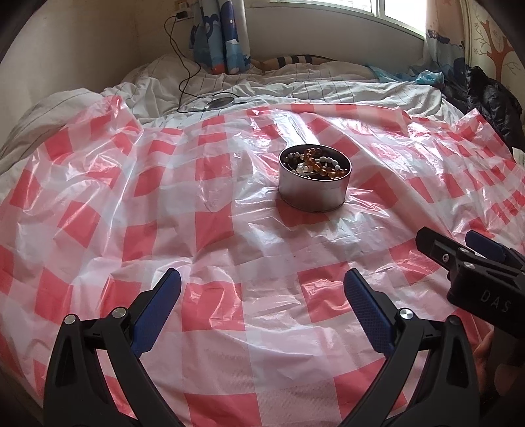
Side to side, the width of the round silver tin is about 0.09 m.
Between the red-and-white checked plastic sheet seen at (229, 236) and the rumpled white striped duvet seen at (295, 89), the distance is 0.65 m.
